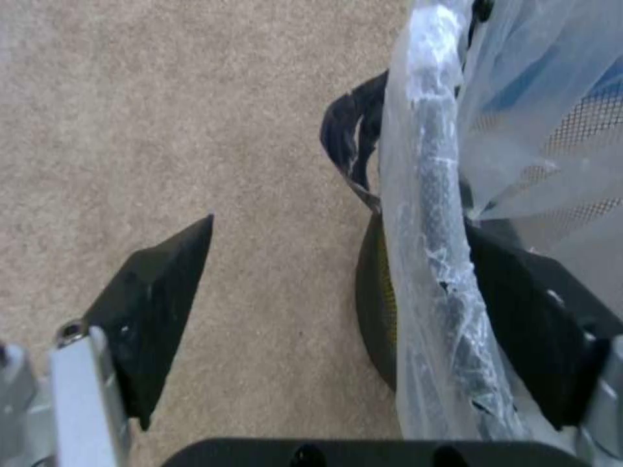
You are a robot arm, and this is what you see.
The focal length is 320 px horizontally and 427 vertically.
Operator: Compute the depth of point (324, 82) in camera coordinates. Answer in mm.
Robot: 373
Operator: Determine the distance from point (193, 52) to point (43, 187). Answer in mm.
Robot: 202
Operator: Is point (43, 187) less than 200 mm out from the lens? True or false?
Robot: false
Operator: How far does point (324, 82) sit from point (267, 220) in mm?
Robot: 141
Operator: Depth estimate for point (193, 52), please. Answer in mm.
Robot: 374
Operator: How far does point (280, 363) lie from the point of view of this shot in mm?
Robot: 327
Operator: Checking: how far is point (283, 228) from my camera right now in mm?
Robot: 350
